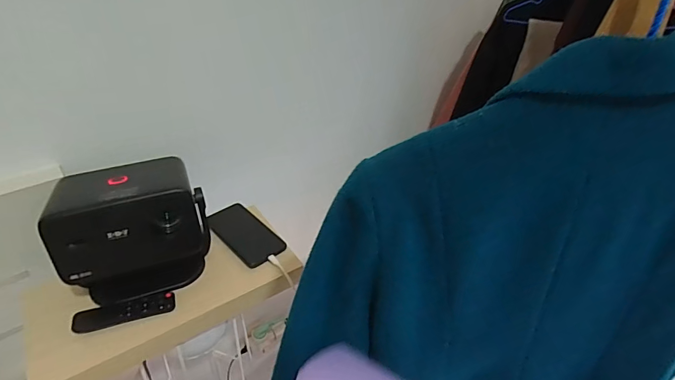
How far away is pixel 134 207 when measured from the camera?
53.2 centimetres

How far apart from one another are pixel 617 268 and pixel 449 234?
17.4cm

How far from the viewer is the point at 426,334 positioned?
425mm

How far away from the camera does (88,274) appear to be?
0.538 meters

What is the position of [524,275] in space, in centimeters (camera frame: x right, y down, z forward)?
(18.5, 8.5, 39.7)

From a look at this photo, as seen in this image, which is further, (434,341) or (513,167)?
(434,341)

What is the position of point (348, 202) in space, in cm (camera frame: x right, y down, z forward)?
(1.0, 1.1, 34.2)

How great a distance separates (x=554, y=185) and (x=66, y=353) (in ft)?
2.051

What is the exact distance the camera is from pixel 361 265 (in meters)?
0.371

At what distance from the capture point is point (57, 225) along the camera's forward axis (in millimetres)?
502

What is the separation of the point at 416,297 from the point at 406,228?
0.088 m

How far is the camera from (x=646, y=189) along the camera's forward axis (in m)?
0.368

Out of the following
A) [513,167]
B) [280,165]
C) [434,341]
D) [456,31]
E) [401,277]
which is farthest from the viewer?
[456,31]

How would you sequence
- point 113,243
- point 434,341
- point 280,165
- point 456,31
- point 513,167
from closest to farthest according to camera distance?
point 513,167 < point 434,341 < point 113,243 < point 280,165 < point 456,31

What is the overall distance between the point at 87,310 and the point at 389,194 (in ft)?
1.677

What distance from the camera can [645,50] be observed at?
281 millimetres

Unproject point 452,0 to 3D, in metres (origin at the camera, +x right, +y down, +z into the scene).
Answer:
(0.350, -0.577, 1.221)

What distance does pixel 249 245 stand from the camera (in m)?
0.707

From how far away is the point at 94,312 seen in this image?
1.885 ft

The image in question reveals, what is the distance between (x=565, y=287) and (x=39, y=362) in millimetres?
641

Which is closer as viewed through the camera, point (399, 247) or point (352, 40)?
point (399, 247)

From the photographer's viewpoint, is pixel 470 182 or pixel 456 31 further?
pixel 456 31

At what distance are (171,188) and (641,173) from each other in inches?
20.98
